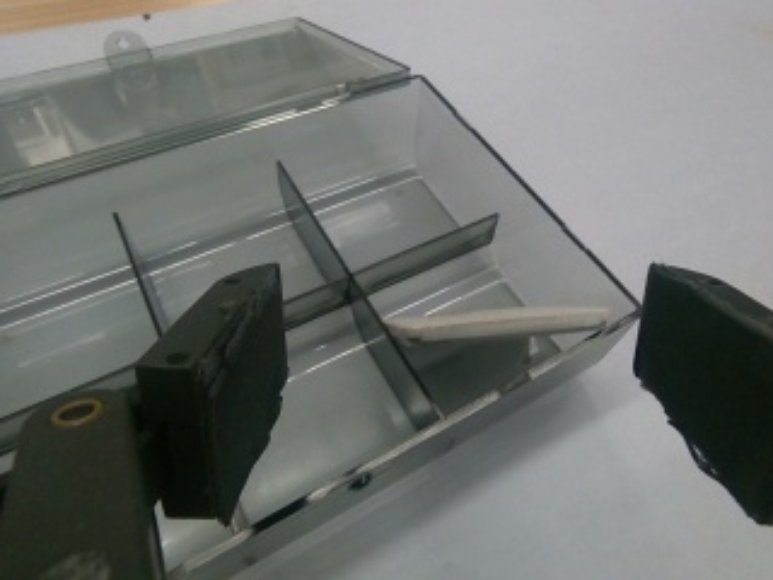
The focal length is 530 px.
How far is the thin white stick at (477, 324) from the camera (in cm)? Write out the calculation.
True span: about 5.9 cm
Opposite edges: (390, 331), (610, 315)
Apparent span = sqrt((610 - 390)^2 + (331 - 315)^2) = 221 px
Distance from the camera = focal length * true span / apparent span = 530 * 5.9 / 221 = 14.1 cm
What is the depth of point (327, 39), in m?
0.28
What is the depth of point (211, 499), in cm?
6.9
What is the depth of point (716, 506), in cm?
16.3
